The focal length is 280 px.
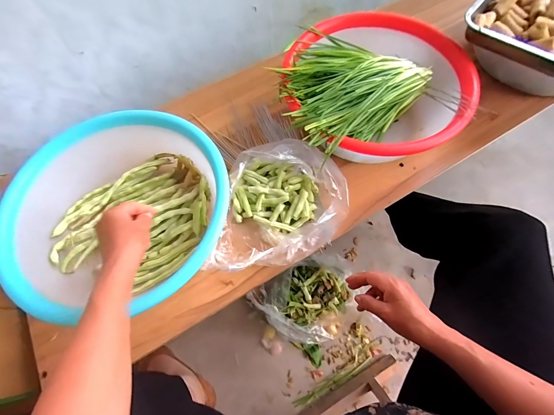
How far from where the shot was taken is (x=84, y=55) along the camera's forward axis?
70.2 cm

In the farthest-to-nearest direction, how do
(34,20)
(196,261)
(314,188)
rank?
(34,20)
(314,188)
(196,261)

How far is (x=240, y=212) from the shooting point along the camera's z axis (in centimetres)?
54.3

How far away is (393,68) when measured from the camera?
0.552 m

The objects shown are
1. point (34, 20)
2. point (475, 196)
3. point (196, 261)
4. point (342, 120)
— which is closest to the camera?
point (196, 261)

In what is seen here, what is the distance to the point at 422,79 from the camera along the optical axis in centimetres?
54.2

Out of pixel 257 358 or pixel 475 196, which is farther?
pixel 475 196

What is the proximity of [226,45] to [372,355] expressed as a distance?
0.994 m

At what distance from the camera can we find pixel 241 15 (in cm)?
83.6

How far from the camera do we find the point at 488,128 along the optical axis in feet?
2.077

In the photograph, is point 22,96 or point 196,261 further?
point 22,96

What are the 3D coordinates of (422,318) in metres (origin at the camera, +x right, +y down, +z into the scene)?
(0.195, 0.149, 0.371)

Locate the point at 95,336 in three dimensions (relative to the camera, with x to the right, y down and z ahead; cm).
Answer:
(-17.5, 12.4, 26.8)

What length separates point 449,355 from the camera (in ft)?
1.123

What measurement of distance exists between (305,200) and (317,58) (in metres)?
0.303

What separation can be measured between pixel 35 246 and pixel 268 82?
0.586m

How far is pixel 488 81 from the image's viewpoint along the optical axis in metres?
0.630

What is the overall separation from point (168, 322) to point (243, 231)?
205 millimetres

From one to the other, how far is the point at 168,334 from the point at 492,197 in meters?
0.986

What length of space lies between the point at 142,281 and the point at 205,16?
0.750m

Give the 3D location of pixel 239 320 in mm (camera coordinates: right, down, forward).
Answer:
(-99, 300, 733)

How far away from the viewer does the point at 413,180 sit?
0.603 m

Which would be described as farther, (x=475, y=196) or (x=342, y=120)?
(x=475, y=196)
